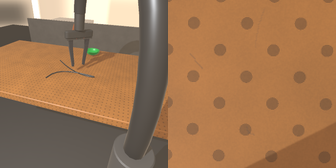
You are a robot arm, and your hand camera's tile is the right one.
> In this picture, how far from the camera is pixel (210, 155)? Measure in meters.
Somewhere near 0.145 m.
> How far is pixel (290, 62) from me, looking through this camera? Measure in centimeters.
Somewhere near 14.9 cm.
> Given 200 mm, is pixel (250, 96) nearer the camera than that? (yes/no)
yes
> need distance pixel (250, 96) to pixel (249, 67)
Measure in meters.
That's roughly 0.011 m.
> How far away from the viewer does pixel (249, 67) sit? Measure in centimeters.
I'd estimate 14.8 cm.
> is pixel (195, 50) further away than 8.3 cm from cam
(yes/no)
yes
